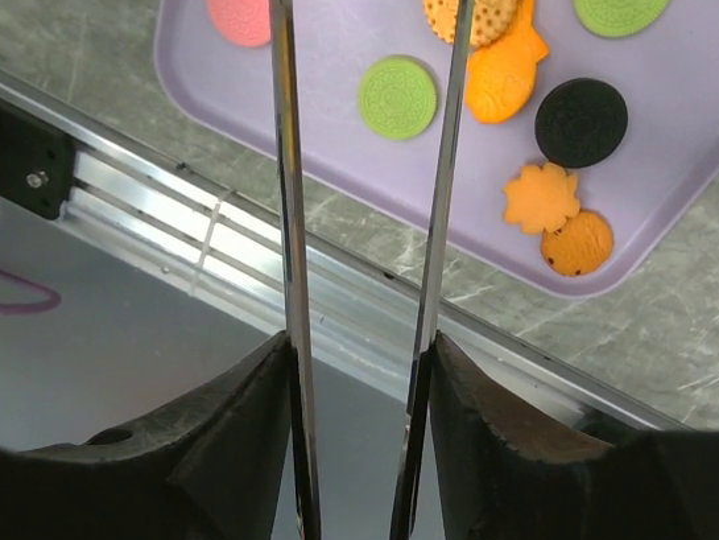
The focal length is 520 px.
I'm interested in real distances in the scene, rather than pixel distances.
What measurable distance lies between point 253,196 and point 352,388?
16.9 cm

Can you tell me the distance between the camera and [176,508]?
6.5 cm

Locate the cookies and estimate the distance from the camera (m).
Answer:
(501, 77), 0.260 m

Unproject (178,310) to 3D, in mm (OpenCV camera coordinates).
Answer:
(-141, 32, 411)

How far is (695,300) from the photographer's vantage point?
1.031 ft

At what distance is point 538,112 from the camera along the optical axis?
0.270 meters

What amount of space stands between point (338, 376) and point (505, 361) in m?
0.130

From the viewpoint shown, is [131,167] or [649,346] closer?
[649,346]

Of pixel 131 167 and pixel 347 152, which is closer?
pixel 347 152

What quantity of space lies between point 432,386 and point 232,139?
0.761ft

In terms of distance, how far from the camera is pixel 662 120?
26.6 centimetres

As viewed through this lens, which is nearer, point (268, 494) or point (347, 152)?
point (268, 494)

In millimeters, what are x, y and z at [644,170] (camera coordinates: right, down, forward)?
(157, -55, 280)

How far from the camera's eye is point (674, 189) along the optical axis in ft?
0.922

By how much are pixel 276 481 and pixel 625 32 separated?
0.253m

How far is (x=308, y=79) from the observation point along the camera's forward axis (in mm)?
299

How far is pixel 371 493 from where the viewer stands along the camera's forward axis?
1.547 feet

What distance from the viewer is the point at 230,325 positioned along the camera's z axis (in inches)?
16.04
